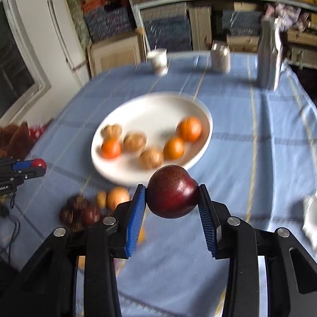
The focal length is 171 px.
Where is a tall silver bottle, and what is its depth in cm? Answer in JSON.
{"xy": [268, 54], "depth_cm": 34.8}
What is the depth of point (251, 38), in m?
1.023
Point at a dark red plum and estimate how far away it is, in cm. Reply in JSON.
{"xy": [172, 191], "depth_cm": 11.1}
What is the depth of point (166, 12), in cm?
107.0
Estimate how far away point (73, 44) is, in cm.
123.8
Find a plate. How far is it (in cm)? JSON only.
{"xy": [155, 107], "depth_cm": 42.4}
